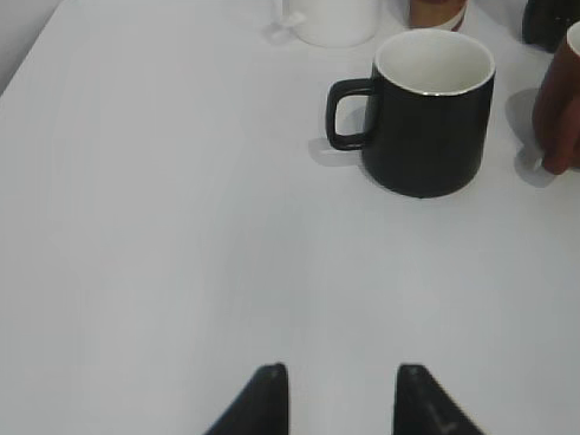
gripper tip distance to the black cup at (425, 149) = 28.5 cm
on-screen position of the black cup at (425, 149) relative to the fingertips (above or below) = above
